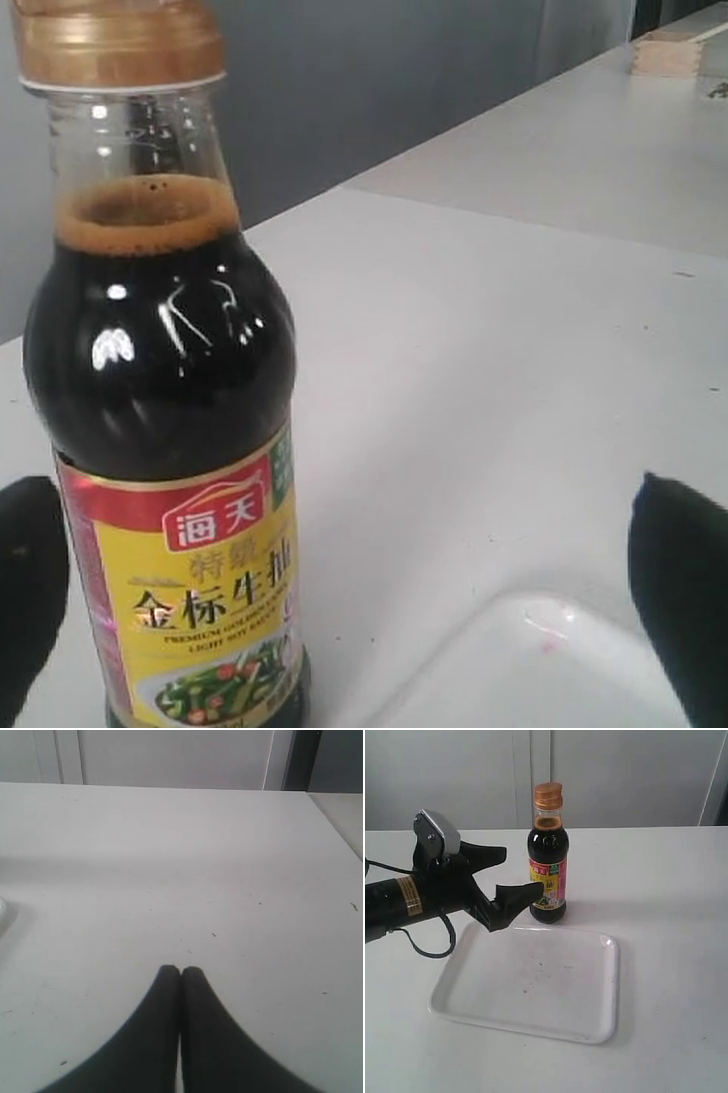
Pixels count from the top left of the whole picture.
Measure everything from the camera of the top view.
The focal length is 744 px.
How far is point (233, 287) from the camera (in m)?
0.175
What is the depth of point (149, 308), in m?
0.162
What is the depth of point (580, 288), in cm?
55.9
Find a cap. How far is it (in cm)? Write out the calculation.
Position in the image: (115, 42)
Endpoints: (17, 44), (223, 44)
Apparent span = 223 − 17 = 206 px
Physical span ≈ 3.9 cm
Distance from the camera = focal length × physical span / apparent span = 744 × 3.9 / 206 = 14.1 cm
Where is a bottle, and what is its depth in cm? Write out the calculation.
Position in the image: (164, 455)
Endpoints: (23, 369), (295, 358)
Apparent span = √((295 − 23)² + (369 − 358)²) = 272 px
Physical span ≈ 6.5 cm
Distance from the camera = focal length × physical span / apparent span = 744 × 6.5 / 272 = 17.8 cm
